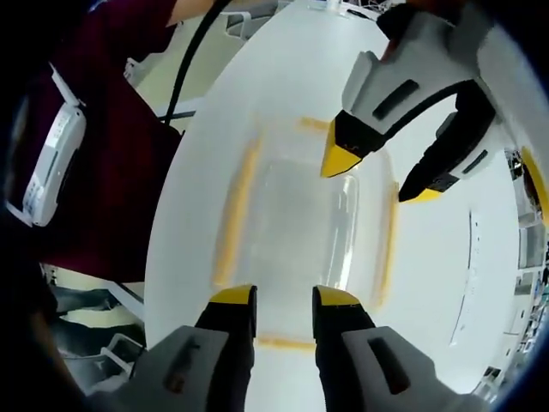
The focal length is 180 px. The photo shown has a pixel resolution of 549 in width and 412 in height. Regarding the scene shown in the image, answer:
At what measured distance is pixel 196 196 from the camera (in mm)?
220

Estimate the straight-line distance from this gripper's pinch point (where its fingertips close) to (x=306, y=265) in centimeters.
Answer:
7.9

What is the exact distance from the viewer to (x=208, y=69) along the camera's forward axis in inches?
49.02

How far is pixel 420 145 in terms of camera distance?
25.5cm

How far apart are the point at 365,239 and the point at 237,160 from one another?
0.198m

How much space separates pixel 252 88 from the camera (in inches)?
10.52

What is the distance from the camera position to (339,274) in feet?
0.667

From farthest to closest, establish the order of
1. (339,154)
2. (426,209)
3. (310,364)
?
(426,209), (310,364), (339,154)

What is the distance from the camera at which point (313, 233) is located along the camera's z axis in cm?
21.4

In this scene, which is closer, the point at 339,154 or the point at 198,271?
the point at 339,154

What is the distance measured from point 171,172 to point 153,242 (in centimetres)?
10.5

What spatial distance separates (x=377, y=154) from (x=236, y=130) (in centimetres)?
21.5

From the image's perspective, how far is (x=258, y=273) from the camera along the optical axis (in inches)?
7.92

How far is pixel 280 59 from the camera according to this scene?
0.295 meters

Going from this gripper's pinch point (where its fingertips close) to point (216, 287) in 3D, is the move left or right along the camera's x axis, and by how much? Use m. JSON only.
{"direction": "left", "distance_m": 0.094}

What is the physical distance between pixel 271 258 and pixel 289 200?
0.241ft

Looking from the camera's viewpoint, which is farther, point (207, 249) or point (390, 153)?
point (390, 153)

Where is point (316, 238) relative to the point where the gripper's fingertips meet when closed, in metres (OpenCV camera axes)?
(0.026, -0.021, 0.085)

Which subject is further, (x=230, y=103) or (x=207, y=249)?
(x=230, y=103)

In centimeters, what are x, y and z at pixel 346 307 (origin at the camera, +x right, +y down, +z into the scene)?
(3.1, 4.9, 7.7)

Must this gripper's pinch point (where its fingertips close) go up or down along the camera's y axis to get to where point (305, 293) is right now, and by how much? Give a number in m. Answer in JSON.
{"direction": "down", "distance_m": 0.045}

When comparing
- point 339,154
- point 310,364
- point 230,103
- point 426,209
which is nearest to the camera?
point 339,154

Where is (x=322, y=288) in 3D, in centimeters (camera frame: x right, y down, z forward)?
(2.3, 4.8, 10.0)

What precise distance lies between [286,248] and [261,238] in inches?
1.24

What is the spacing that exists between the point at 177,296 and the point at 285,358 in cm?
16.3

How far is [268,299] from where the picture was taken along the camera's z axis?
19.4cm

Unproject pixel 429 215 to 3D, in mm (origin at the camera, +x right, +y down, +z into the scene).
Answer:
(234, 9, 225)
